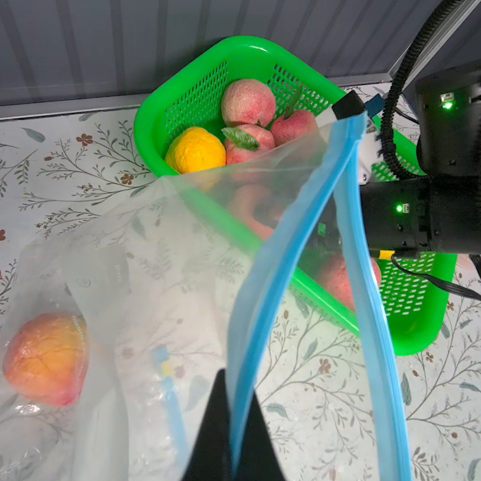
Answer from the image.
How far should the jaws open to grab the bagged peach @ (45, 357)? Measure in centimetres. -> about 6.8 centimetres
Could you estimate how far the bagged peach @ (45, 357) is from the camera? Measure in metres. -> about 0.256 metres
